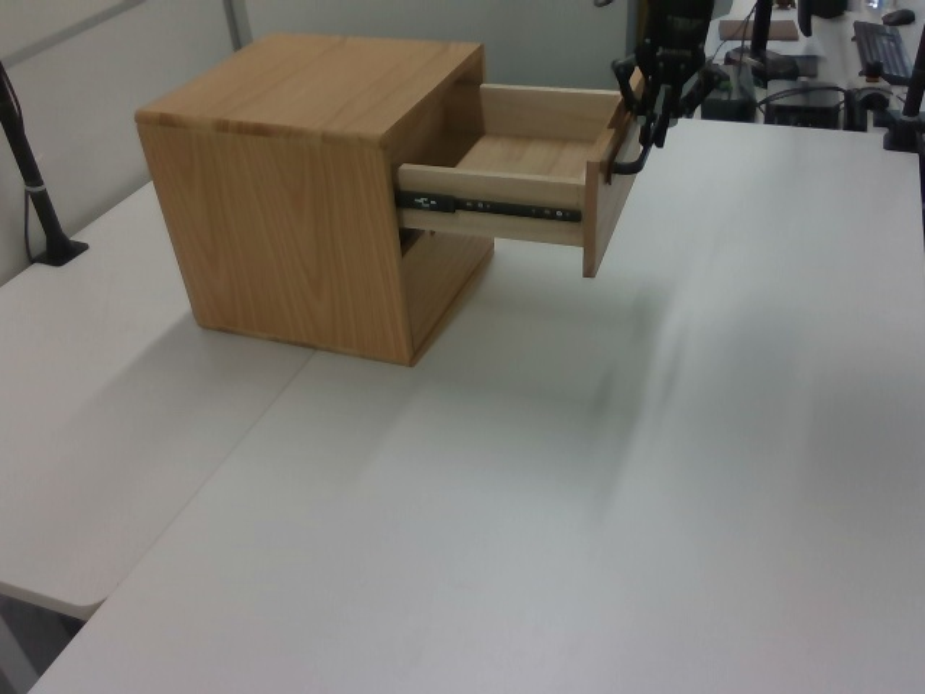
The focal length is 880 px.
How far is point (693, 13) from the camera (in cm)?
98.0
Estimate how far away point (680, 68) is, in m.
1.029
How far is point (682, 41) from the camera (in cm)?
99.5
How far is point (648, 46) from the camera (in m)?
1.025
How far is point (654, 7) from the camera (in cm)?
99.7
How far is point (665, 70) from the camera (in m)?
1.030
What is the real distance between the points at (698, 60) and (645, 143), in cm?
11.3
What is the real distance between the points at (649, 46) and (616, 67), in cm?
4.4
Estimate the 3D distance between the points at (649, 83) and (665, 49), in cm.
4.1
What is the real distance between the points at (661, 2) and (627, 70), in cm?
8.6
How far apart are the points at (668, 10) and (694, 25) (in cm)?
3.4
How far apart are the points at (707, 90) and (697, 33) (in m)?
0.078
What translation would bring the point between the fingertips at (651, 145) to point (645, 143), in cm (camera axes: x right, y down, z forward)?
-1.0, 0.1, -1.3
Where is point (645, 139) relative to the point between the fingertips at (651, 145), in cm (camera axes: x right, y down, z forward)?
-1.0, -0.4, -1.3
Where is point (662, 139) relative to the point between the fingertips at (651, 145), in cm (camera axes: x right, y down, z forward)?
1.1, -0.4, -1.5
